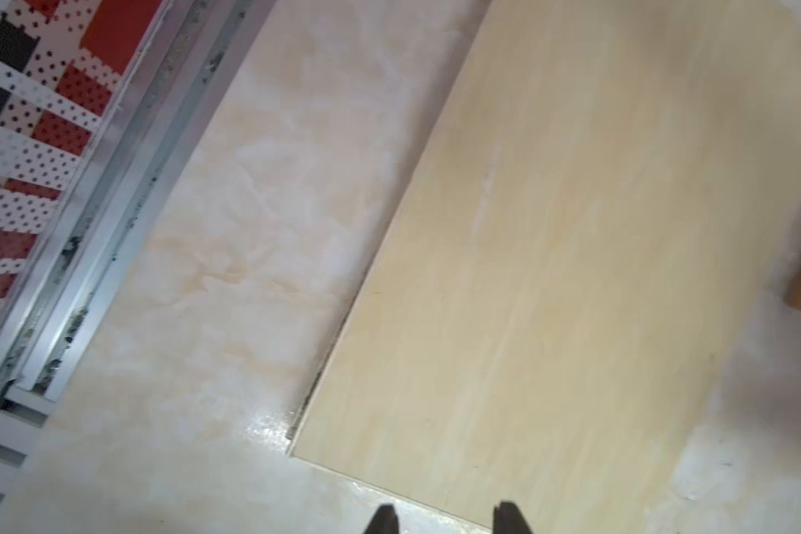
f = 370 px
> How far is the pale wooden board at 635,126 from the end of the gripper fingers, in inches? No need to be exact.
12
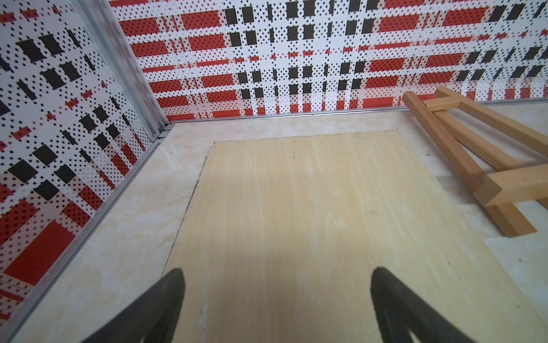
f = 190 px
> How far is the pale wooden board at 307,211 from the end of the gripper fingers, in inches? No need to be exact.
5
